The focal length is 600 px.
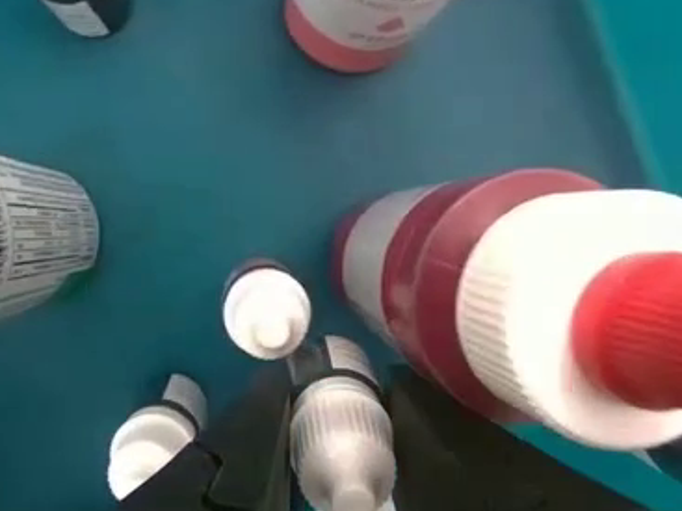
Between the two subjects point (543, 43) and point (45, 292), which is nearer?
point (45, 292)

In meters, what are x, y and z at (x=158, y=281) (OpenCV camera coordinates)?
(-0.046, 0.007, 0.148)

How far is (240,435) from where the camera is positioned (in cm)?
7.5

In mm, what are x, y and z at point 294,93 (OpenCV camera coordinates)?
(-12, -40, 151)

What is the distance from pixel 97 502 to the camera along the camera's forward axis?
0.148 m

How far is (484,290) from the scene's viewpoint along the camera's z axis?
0.068 m

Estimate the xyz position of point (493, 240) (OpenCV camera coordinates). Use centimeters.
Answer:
(1.7, -0.2, 7.0)

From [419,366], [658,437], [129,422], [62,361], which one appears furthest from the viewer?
[62,361]

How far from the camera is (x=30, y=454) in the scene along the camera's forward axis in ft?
0.477

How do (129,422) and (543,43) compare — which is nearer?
(129,422)

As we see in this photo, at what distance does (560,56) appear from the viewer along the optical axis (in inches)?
6.32

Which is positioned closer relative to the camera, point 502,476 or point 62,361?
point 502,476

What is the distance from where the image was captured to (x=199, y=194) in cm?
14.8

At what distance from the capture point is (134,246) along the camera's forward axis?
14.7 centimetres

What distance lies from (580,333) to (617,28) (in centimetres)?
12.9

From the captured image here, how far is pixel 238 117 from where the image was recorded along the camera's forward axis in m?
0.149

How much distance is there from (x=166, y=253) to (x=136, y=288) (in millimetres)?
12

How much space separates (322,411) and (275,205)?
0.231 ft

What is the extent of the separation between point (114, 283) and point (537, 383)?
0.114 m

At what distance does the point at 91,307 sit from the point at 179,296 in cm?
2.2

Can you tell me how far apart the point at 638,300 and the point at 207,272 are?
0.364 ft

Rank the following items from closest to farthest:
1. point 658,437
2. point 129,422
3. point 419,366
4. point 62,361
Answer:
1. point 658,437
2. point 419,366
3. point 129,422
4. point 62,361

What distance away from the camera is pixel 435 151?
0.157 meters
